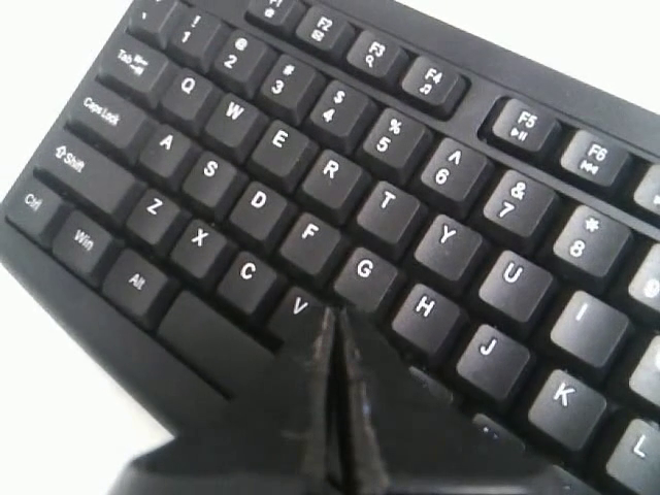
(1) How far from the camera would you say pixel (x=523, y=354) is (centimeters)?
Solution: approximately 12.6 centimeters
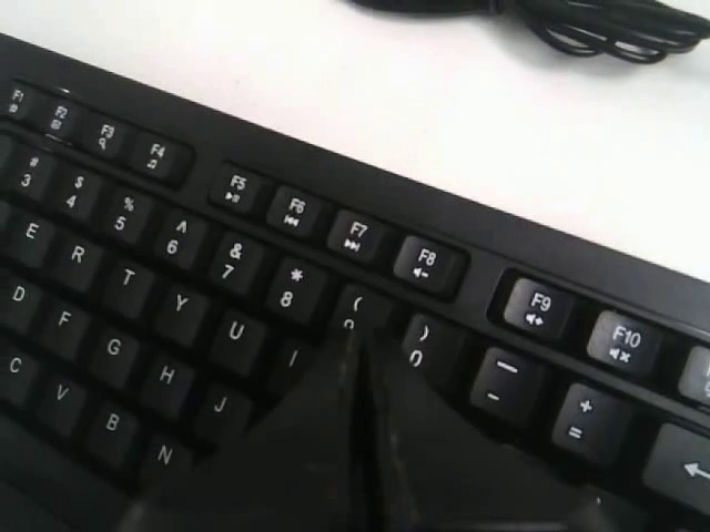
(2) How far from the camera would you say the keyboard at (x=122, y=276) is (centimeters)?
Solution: approximately 16.0 centimeters
